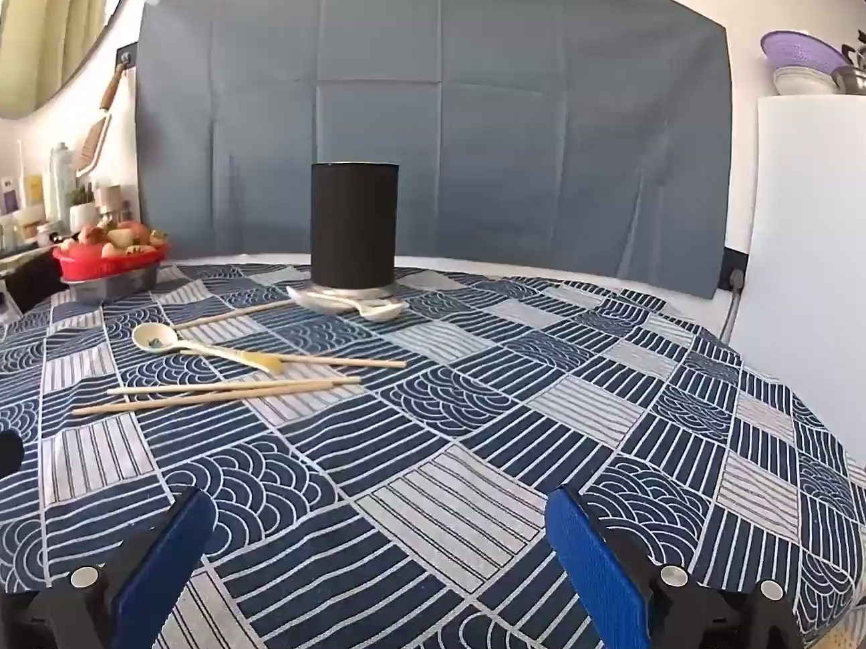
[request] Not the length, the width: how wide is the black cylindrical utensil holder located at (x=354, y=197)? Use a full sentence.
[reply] In reality, the black cylindrical utensil holder located at (x=354, y=197) is 3.9 inches wide.
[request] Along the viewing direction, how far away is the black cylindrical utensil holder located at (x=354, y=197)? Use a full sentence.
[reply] The z-distance from the camera to the black cylindrical utensil holder located at (x=354, y=197) is 16.7 inches.
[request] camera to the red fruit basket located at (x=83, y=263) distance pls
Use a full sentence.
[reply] The red fruit basket located at (x=83, y=263) has a depth from the camera of 15.9 inches.
